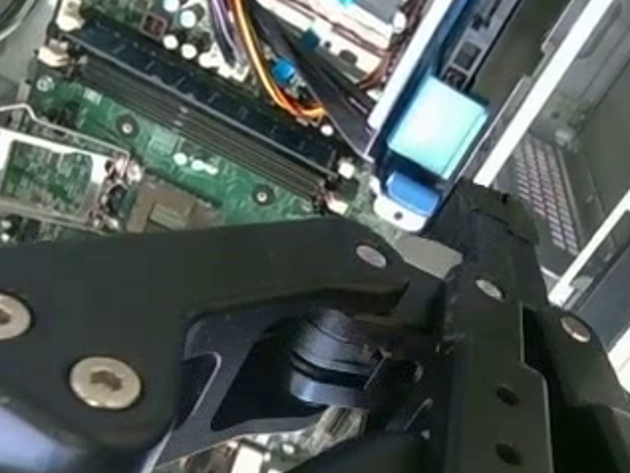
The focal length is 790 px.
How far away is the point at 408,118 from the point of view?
24.3cm

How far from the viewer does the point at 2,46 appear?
16.52 inches

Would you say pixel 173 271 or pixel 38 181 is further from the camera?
pixel 38 181

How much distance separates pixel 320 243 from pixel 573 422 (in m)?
0.045

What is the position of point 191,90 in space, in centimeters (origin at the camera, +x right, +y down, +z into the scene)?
(-5.6, -6.7, 38.1)

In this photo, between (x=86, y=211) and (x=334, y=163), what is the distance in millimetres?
140

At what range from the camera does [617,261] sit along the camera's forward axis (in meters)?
0.234

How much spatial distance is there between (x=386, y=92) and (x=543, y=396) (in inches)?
6.66

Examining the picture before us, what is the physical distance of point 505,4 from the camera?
22.6 centimetres

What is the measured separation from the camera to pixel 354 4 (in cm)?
37.6

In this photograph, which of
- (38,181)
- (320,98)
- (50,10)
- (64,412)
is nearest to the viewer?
(64,412)

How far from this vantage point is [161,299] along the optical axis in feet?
0.300

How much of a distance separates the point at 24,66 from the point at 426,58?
25.7 centimetres

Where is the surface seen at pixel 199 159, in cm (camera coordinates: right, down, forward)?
(-5.7, -3.9, 41.7)

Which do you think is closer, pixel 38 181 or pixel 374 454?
pixel 374 454

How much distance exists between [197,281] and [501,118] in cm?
17.0

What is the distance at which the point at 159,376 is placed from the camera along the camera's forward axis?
8.1 centimetres

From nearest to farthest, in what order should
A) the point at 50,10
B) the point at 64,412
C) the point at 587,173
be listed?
1. the point at 64,412
2. the point at 587,173
3. the point at 50,10

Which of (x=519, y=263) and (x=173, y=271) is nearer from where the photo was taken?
(x=173, y=271)

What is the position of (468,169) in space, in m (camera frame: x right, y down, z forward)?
(0.050, -0.022, 0.254)

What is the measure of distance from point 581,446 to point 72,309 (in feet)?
0.219

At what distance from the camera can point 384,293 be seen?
0.116 meters

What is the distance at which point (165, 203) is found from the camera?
434mm
